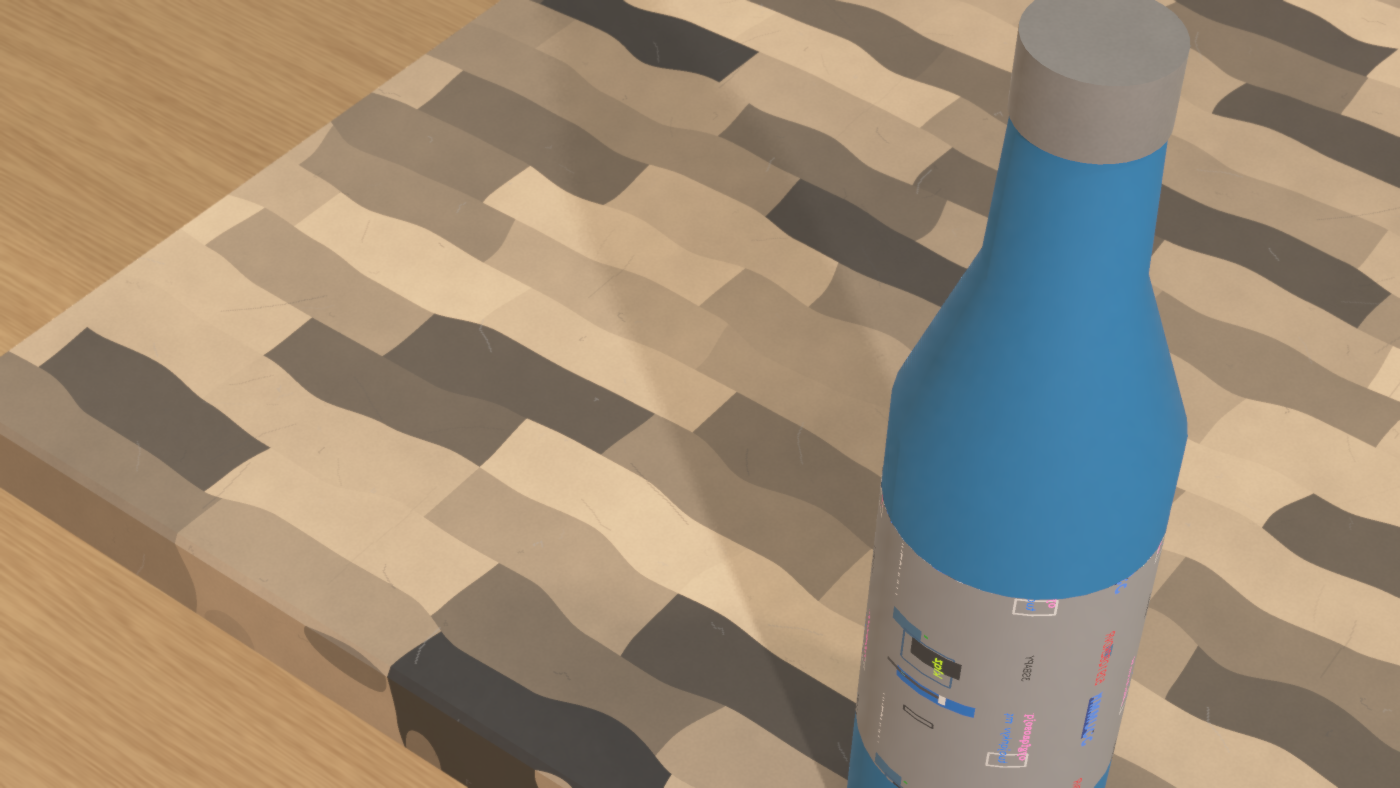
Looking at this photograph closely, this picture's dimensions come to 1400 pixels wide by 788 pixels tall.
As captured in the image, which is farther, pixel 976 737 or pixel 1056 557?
pixel 976 737

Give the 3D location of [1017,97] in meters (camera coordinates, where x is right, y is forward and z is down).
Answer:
(0.056, 0.425, -0.052)

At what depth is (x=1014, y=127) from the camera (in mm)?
431

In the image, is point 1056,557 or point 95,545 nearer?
point 1056,557

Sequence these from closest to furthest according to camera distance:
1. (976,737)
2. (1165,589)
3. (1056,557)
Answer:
(1056,557) < (976,737) < (1165,589)

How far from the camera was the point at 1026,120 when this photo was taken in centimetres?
42.4

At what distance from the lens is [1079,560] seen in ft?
1.55

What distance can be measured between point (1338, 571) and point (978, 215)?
0.552ft

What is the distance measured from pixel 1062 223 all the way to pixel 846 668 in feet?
0.69

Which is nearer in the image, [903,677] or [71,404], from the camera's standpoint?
[903,677]

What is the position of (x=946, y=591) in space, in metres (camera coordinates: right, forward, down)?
(0.050, 0.487, 0.040)

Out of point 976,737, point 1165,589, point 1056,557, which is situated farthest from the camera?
point 1165,589

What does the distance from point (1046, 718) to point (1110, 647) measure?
0.02 m

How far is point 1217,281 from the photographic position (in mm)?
726

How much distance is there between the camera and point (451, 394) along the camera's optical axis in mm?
682

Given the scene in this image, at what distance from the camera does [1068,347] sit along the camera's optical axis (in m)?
0.45

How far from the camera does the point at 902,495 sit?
1.590ft

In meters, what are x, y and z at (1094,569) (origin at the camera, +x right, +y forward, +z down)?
(0.078, 0.476, 0.035)

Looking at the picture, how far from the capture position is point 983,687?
501 millimetres

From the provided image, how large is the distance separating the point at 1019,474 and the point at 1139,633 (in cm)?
7.0

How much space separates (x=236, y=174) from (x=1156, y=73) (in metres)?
1.39

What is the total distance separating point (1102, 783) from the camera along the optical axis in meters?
0.55

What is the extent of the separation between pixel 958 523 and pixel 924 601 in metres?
0.03
